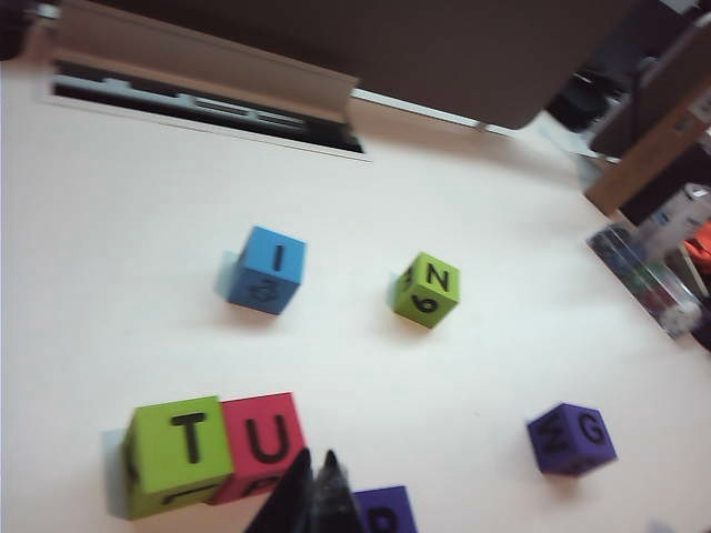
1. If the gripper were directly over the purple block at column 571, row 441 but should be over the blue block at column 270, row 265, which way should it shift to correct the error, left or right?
left
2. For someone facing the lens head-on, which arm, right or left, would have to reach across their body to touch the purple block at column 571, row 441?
right
